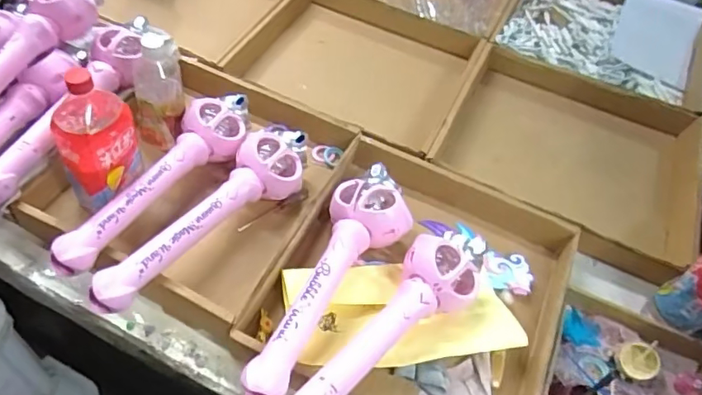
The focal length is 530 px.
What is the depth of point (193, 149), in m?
0.689
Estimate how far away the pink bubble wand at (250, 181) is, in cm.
69.3
